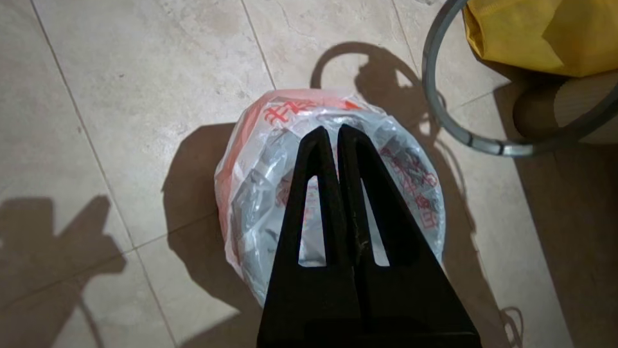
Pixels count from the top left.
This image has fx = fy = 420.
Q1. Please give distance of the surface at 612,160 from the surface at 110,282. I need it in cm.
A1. Somewhere around 117.3 cm.

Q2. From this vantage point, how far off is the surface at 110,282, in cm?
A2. 61.8 cm or so.

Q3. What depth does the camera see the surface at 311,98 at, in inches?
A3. Somewhere near 17.1 in.

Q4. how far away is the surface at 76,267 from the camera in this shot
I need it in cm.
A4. The surface at 76,267 sits about 60.1 cm away.

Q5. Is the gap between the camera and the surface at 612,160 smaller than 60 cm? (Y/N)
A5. N

